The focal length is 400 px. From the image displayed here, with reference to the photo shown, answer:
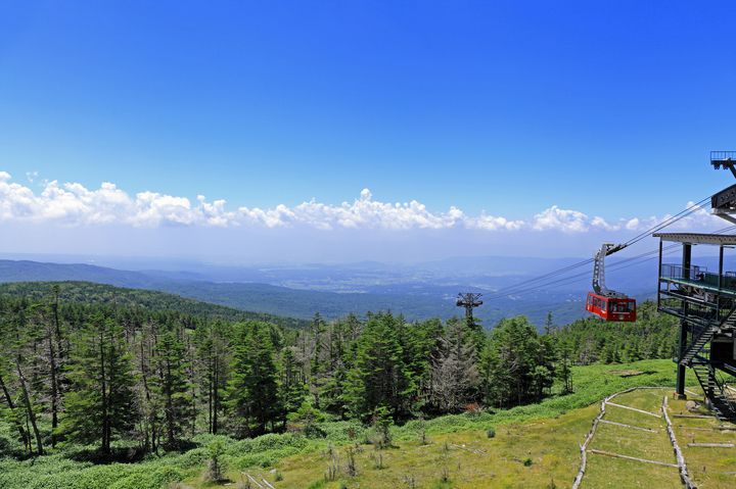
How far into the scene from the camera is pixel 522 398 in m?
51.4

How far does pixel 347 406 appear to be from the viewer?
47.2 meters

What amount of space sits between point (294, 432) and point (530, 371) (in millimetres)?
29900

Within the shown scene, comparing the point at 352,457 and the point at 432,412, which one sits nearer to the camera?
the point at 352,457

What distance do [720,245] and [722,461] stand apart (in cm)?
1216

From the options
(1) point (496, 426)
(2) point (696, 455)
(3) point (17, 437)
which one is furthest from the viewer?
(3) point (17, 437)

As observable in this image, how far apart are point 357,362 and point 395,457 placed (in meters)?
19.8

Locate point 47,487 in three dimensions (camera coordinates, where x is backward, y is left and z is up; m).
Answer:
(-23.70, 18.93, -14.37)

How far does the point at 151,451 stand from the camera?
37.6 m

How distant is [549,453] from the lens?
21.8m

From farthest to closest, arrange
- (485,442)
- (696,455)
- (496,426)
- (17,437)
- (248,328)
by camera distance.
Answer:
(248,328)
(17,437)
(496,426)
(485,442)
(696,455)

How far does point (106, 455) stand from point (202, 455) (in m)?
11.4

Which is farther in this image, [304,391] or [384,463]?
[304,391]

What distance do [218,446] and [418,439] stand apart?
14.6 meters

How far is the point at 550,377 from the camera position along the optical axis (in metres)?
51.4

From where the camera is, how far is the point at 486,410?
43.3 metres

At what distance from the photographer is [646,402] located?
94.1 ft

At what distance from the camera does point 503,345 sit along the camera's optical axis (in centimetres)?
4888

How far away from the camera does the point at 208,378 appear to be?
47.1 metres

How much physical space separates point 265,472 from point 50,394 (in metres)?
29.1

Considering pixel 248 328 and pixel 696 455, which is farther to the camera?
pixel 248 328

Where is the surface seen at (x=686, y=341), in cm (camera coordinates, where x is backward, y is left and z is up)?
(-2831, -2246, -685)

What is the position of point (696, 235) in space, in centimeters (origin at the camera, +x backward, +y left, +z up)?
(-2542, -2082, 58)
